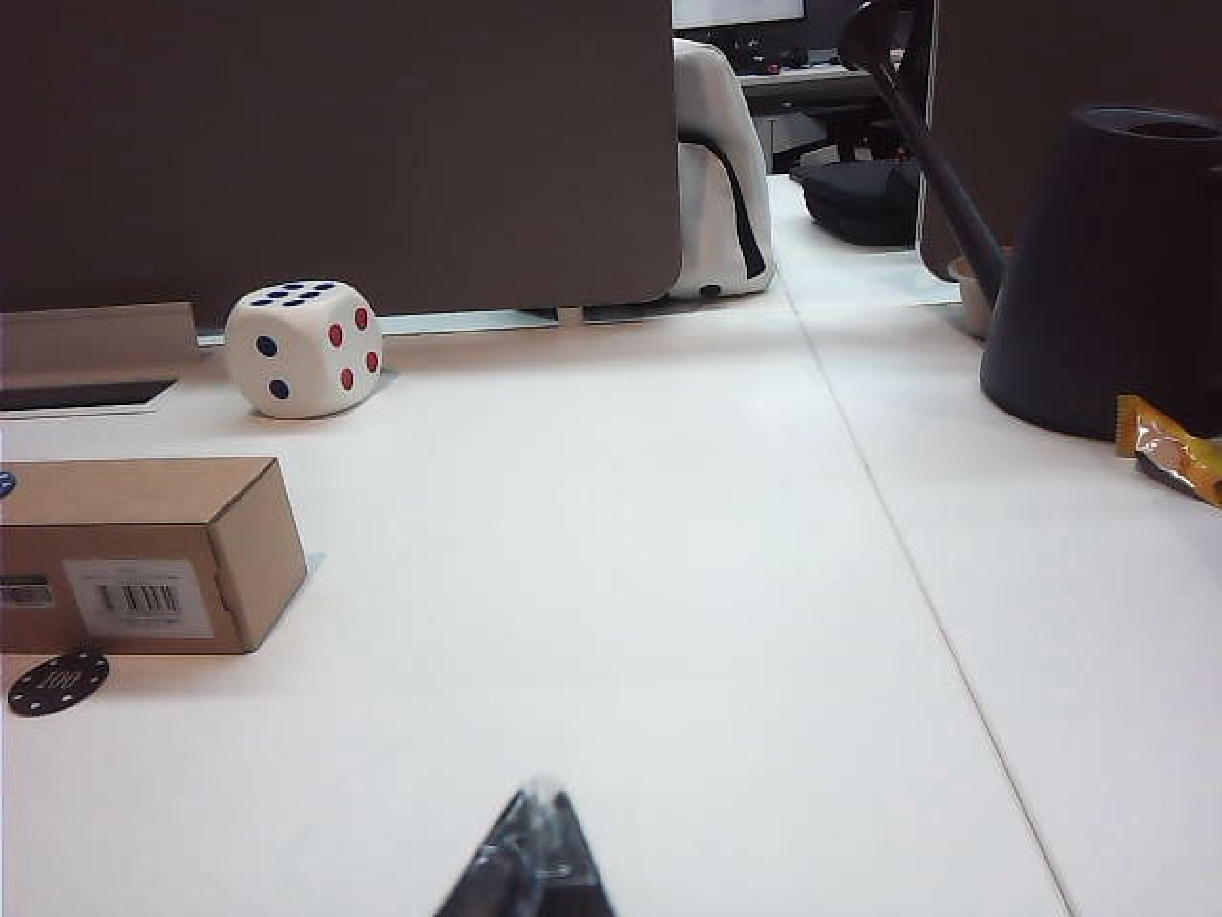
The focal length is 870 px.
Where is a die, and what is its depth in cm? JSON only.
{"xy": [302, 348], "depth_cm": 59.9}
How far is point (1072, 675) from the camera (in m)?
0.340
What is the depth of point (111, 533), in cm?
36.6
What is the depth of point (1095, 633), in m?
0.361
